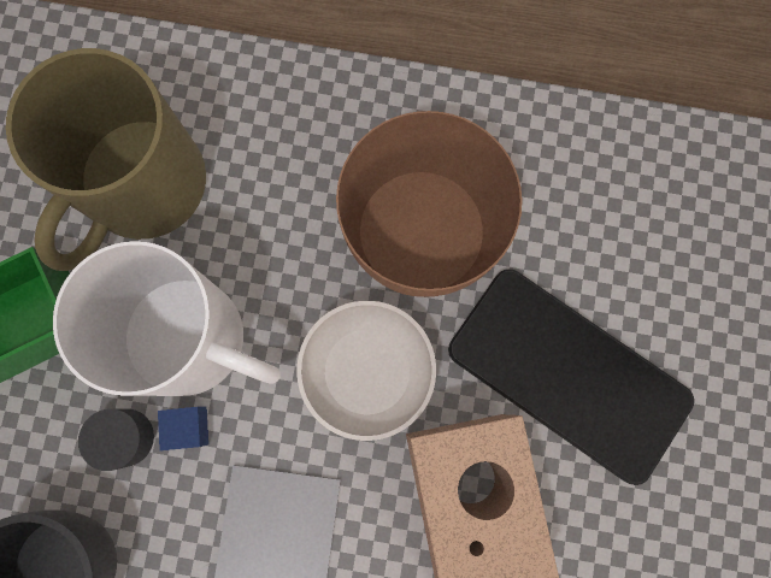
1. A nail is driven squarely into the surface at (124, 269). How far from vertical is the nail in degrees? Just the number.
89
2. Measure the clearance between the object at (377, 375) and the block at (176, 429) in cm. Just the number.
6
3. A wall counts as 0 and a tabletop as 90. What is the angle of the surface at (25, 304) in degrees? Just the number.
90
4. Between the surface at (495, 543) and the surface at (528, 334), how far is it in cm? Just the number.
14
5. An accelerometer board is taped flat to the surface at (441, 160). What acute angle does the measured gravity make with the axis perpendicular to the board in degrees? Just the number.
77
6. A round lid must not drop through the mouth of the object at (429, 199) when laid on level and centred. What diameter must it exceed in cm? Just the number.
10
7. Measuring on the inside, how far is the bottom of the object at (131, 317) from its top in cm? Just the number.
10
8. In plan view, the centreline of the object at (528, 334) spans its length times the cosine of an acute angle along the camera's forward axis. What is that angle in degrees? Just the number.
58
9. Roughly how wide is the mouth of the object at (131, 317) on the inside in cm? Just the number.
7
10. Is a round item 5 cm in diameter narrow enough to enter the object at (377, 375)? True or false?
true
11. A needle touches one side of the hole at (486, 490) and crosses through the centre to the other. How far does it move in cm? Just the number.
3
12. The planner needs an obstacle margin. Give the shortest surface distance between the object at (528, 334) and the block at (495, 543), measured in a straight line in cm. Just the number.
1
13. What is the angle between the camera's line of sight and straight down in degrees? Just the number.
9
